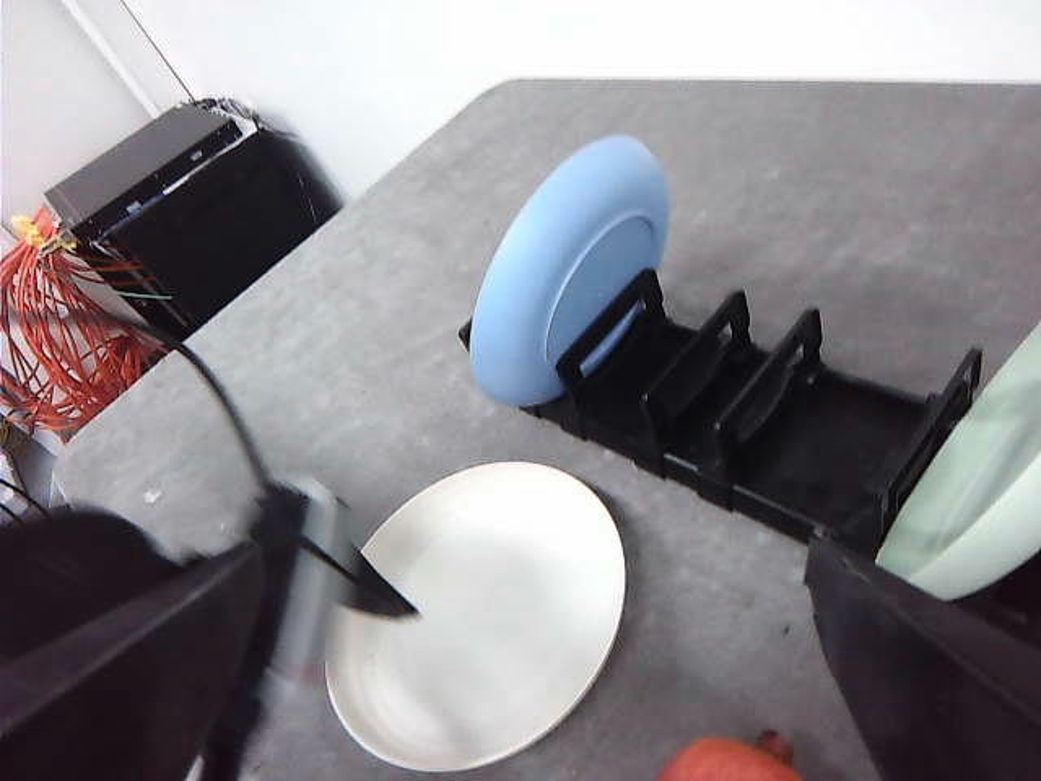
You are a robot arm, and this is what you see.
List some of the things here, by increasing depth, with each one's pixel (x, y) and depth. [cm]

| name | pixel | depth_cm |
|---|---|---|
| white plate | [973, 516] | 26.4 |
| blue plate | [599, 220] | 44.1 |
| black dish rack | [801, 446] | 46.1 |
| white plate | [514, 571] | 48.7 |
| black computer case | [186, 212] | 169.9 |

